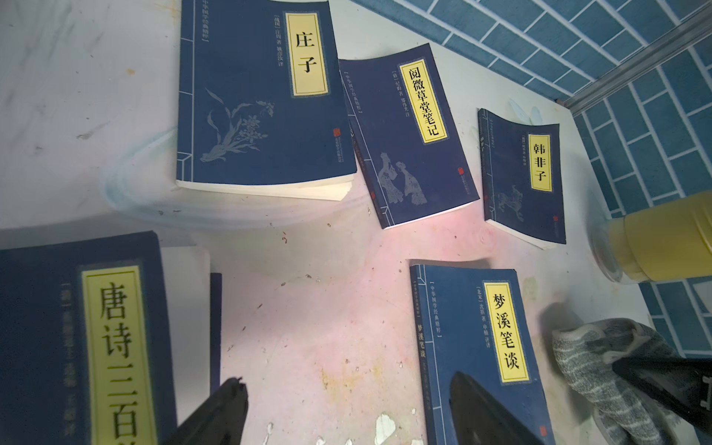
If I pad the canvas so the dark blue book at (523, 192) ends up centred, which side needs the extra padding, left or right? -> Right.
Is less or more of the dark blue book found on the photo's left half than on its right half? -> Less.
